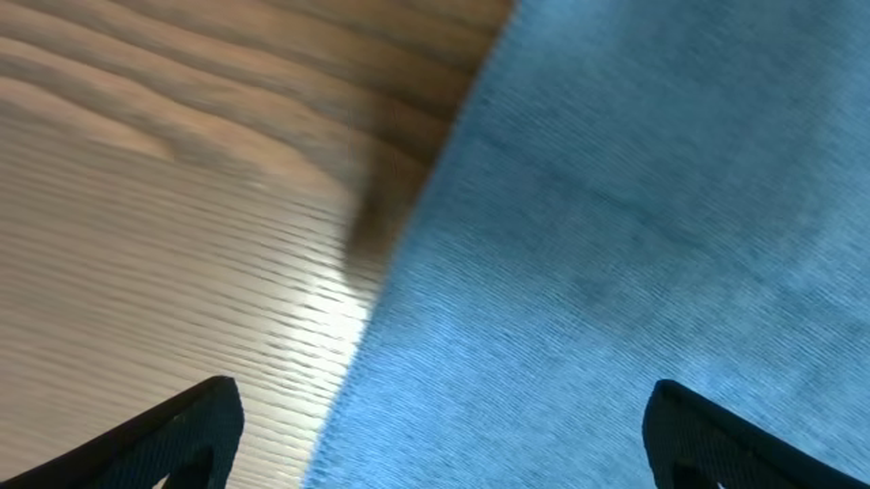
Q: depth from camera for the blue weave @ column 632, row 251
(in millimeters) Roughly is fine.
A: ~127 mm
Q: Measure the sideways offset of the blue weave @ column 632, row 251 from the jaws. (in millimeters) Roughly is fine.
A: 57 mm to the right
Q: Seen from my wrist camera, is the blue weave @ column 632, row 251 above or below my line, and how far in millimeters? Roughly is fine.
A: 14 mm up
